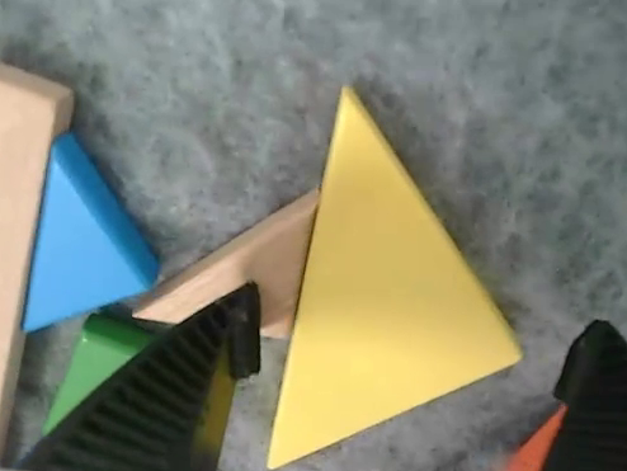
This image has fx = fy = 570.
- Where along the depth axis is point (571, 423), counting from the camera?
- 9 centimeters
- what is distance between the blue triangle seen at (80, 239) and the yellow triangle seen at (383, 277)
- 6 centimeters
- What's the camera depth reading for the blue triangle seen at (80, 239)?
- 11 centimeters
